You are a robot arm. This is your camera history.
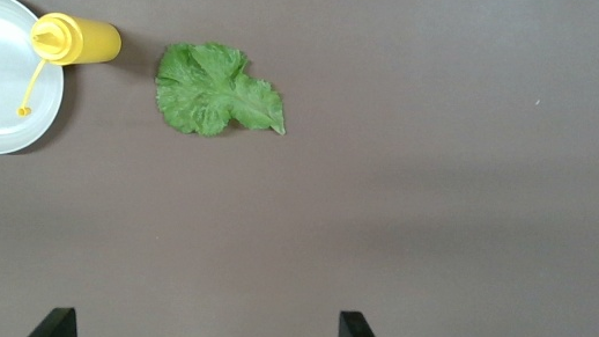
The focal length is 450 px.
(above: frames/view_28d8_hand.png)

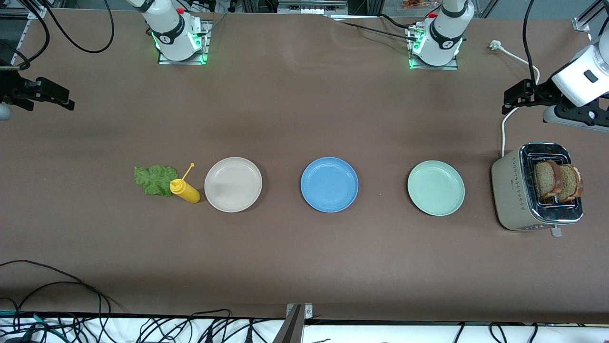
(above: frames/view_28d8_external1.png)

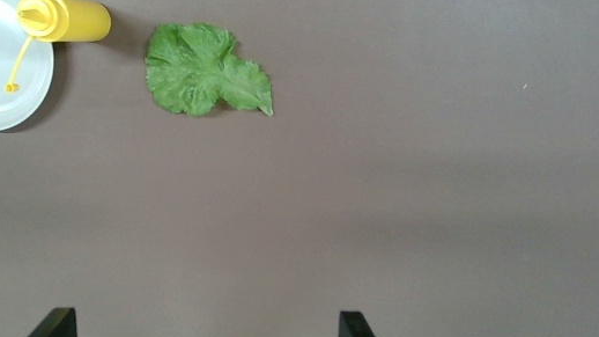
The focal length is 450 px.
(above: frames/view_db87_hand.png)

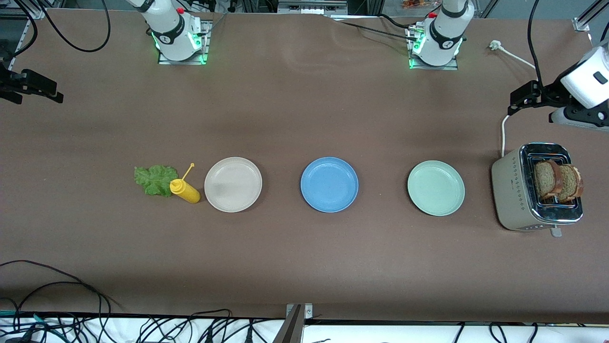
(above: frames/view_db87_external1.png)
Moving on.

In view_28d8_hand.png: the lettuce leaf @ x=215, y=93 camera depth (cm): 54
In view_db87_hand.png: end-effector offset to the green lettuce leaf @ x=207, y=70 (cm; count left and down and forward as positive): [3, -12, 40]
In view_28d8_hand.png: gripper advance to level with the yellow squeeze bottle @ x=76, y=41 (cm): 27
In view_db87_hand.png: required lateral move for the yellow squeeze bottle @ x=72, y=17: left
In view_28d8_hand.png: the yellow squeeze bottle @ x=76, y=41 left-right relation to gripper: left
